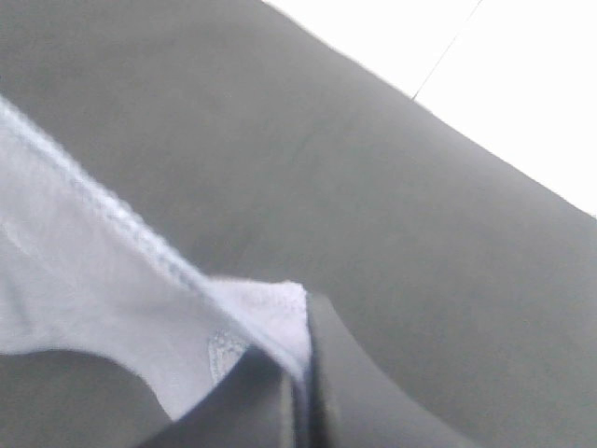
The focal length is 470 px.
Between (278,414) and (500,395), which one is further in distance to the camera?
(500,395)

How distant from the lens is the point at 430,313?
0.33 meters

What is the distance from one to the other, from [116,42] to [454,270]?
0.33 m

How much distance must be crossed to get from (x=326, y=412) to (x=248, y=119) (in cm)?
33.3

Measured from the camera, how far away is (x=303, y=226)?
343 millimetres

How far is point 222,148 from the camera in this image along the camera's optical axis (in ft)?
1.18

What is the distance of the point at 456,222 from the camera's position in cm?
38.8

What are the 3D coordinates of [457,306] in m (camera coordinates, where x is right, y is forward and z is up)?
(0.116, 0.344, -0.072)

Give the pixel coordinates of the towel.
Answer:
(103,271)

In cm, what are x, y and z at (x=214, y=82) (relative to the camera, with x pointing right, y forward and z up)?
(-7.1, 39.4, 10.5)

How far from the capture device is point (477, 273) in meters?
0.37

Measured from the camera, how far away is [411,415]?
68 millimetres

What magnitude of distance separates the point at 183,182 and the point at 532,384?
11.09 inches

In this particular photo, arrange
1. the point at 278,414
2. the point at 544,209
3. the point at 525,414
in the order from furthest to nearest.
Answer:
the point at 544,209 → the point at 525,414 → the point at 278,414

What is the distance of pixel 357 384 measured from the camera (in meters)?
0.08

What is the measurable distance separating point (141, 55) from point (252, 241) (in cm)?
18.7

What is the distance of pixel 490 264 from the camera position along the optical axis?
1.229 ft
